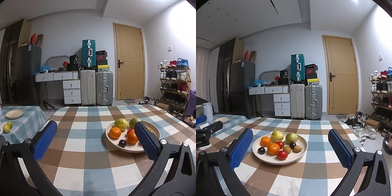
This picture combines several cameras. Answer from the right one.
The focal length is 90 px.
> Tell me how far into the scene the surface at (223, 106) sits, measured from the camera. A rough figure will do.
The camera is 2.1 m from the surface at (223, 106).
> Based on this photo, what's the distance between the surface at (314, 49) and the table at (301, 178)? A rough figure will do.
Estimated: 2.8 m.
> Can you estimate how far the surface at (221, 95) is from the surface at (356, 57)? A rough figure will do.
Looks like 4.3 m.
> i need the depth for the surface at (356, 57)
A rough figure will do.
It's 2.3 m away.
> What distance is the surface at (321, 55) from the camera at? A rough figure will do.
Around 2.4 m.
> What depth does the camera see the surface at (320, 115) at? A rough figure will do.
Looks like 1.9 m.
> Which lies at a shorter distance from the camera: the table at (301, 178) or the surface at (289, 53)?
It looks like the table at (301, 178) is nearer.
